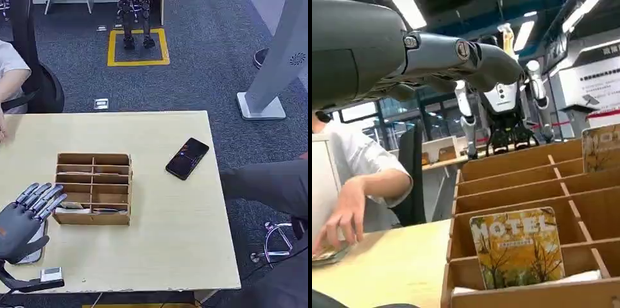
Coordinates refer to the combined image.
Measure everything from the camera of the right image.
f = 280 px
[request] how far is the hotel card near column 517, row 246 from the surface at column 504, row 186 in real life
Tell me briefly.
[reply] Around 10.1 cm, point to point.
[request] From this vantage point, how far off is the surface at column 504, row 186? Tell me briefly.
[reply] 27.2 cm from the camera.
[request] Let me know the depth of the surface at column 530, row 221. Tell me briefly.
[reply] The camera is 17.1 cm from the surface at column 530, row 221.
